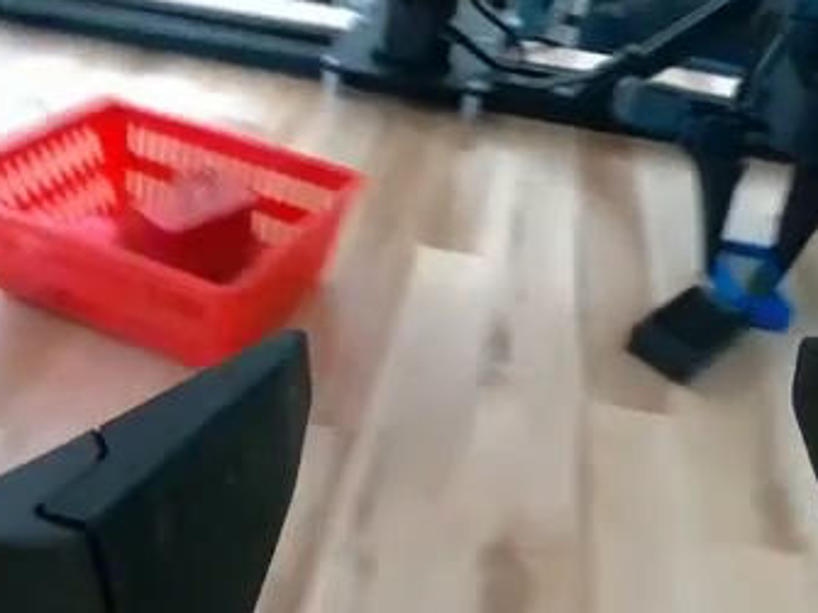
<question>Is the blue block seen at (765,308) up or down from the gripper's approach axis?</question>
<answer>Down</answer>
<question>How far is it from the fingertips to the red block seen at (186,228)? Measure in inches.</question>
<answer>10.0 in</answer>
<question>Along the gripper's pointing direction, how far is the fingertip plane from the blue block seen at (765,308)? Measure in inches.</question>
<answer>11.3 in</answer>
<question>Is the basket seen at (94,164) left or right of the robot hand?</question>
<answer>Left</answer>
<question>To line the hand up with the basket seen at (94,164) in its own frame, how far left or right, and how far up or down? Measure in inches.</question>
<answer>8.3 in to the left, 1.7 in down</answer>
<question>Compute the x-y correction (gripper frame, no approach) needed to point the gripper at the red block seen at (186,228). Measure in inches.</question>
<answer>5.2 in to the left, 1.9 in down</answer>
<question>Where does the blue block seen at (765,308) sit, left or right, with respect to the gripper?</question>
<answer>Right</answer>
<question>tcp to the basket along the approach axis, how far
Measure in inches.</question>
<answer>11.7 in</answer>
